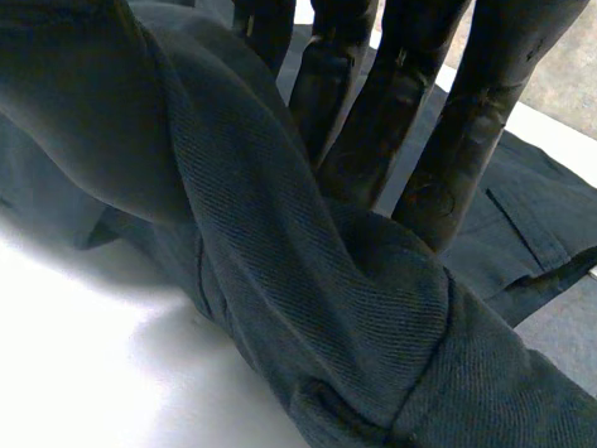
point <56, 302> depth (from camera) (inches): 6.8
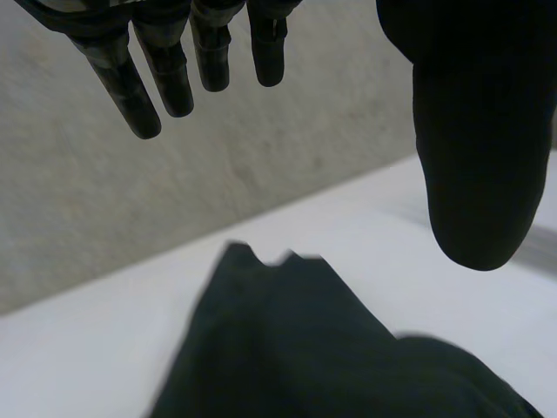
point <172, 259> depth (from camera) (inches): 27.1
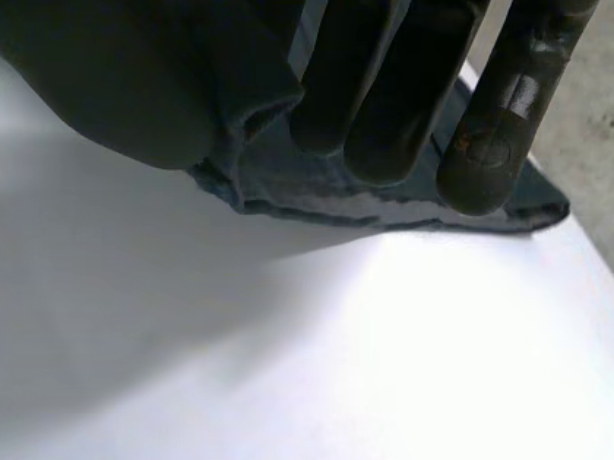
point <551, 332> depth (from camera) (inches): 14.2
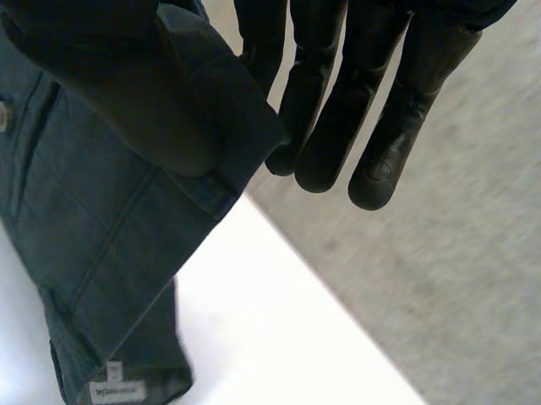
point <444, 227> depth (from camera) (inches): 24.6
